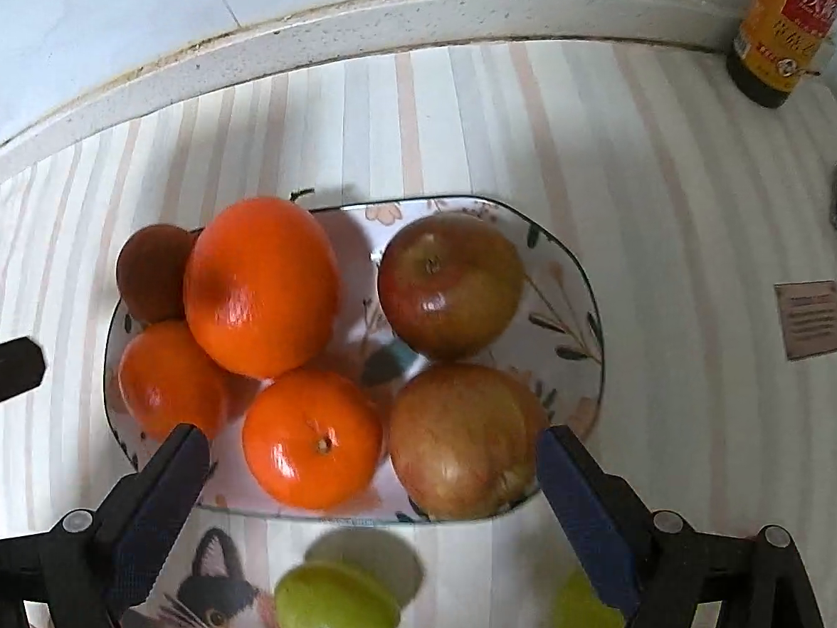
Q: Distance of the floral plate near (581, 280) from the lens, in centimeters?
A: 19.4 cm.
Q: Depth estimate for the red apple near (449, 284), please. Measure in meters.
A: 0.171 m.
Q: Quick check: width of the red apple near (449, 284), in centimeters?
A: 6.1 cm.
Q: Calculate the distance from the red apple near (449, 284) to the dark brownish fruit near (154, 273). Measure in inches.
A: 5.8 in.
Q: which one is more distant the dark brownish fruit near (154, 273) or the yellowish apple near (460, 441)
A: The dark brownish fruit.
